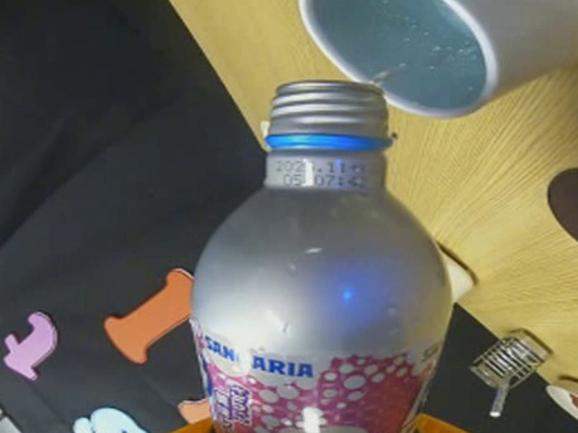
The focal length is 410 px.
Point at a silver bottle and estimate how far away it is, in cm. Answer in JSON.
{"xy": [319, 275], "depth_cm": 7.9}
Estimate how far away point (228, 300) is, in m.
0.084
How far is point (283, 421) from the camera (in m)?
0.091
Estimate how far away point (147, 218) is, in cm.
83.0
